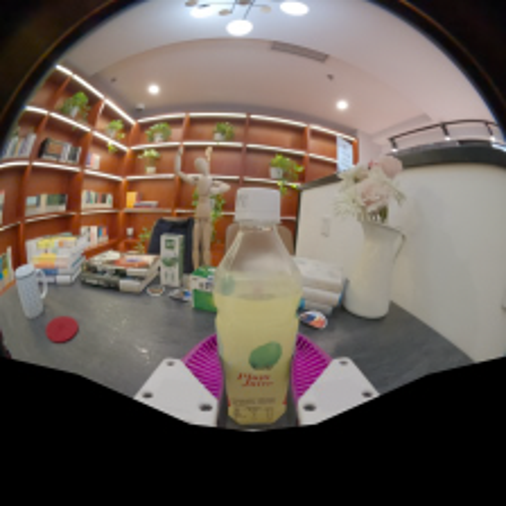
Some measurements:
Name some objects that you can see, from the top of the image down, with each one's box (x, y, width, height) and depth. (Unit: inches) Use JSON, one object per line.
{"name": "green potted plant", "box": [106, 120, 18, 34], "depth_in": 61.6}
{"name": "green potted plant", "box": [147, 122, 25, 20], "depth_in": 77.4}
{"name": "green potted plant", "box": [215, 122, 20, 20], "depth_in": 82.1}
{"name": "wooden mannequin figure", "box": [174, 147, 56, 122], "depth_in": 17.3}
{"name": "green potted plant", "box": [138, 149, 22, 25], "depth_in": 79.7}
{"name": "green potted plant", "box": [271, 154, 34, 40], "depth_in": 88.0}
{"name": "pink flower", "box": [368, 156, 34, 22], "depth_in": 14.3}
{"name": "pink flower", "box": [357, 178, 34, 34], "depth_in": 12.4}
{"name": "book", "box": [127, 192, 13, 16], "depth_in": 86.3}
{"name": "white pitcher vase", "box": [343, 221, 61, 98], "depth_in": 14.9}
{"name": "green potted plant", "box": [133, 228, 18, 25], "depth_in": 90.8}
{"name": "green and white carton", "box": [160, 233, 25, 54], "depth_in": 18.4}
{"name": "green and white carton", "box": [190, 267, 27, 45], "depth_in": 14.8}

